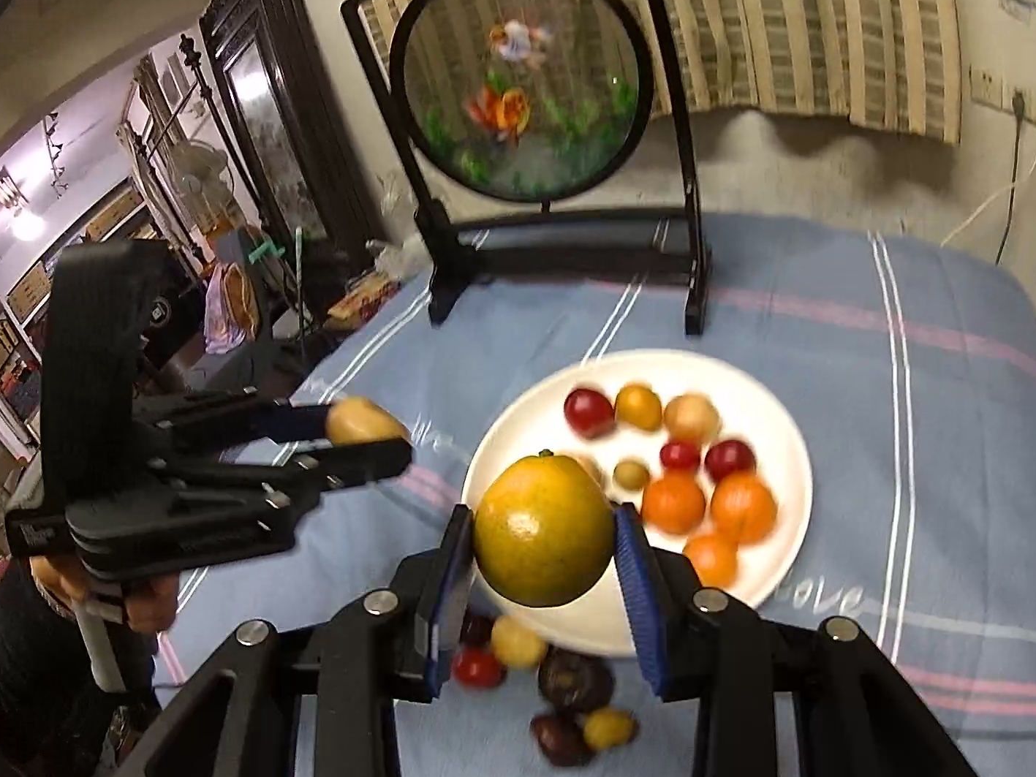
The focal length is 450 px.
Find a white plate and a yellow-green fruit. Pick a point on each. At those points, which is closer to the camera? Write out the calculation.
White plate: at (591, 626), depth ≈ 25.9 cm
Yellow-green fruit: at (543, 527), depth ≈ 10.5 cm
Comparison: 10.5 < 25.9
Answer: yellow-green fruit
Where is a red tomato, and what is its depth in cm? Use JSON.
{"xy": [677, 455], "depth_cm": 31.4}
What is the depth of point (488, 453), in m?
0.366
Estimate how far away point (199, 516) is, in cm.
9.7
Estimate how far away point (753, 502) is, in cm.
25.5
